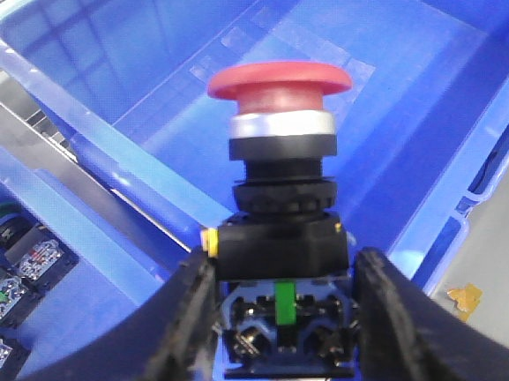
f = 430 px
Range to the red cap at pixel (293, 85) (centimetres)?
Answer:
10.7 cm
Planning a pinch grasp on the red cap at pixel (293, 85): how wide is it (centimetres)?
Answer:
1.2 cm
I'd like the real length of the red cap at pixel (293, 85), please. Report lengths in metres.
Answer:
0.037 m
